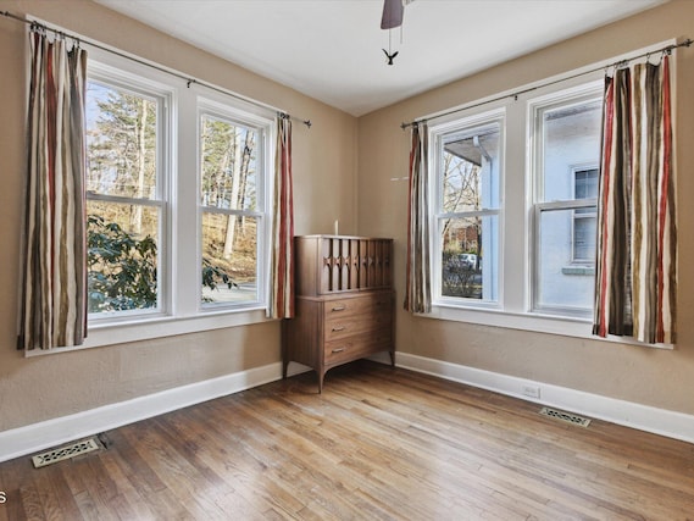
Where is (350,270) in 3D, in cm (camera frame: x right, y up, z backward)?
(3, -9, -351)

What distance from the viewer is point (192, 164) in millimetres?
2865

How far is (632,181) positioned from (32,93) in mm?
3846

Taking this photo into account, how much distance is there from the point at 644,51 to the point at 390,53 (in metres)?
1.75

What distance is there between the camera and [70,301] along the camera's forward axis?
2165 mm

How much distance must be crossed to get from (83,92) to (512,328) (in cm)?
364

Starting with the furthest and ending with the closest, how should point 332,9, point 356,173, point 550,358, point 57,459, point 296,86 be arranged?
point 356,173 > point 296,86 > point 550,358 > point 332,9 > point 57,459

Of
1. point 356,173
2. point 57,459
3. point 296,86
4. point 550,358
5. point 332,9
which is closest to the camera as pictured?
point 57,459

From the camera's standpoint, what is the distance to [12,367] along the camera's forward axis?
206 centimetres

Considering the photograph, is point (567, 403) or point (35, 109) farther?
point (567, 403)

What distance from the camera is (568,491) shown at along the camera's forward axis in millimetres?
1882

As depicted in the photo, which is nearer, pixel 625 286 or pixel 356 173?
pixel 625 286

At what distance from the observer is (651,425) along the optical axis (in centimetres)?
254

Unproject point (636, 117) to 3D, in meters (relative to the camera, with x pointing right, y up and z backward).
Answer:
(1.94, 0.96, -2.52)

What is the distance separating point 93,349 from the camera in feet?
7.73

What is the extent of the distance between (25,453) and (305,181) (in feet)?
9.77

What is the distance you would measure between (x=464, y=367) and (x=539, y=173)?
1834mm

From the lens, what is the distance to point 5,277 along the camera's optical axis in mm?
2048

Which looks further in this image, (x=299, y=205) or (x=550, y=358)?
(x=299, y=205)

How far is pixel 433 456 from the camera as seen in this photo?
2.17 metres

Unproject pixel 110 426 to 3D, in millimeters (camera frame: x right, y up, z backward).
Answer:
(-1610, -1127, -2400)

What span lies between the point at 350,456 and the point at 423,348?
5.85ft

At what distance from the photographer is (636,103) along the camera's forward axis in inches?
99.6
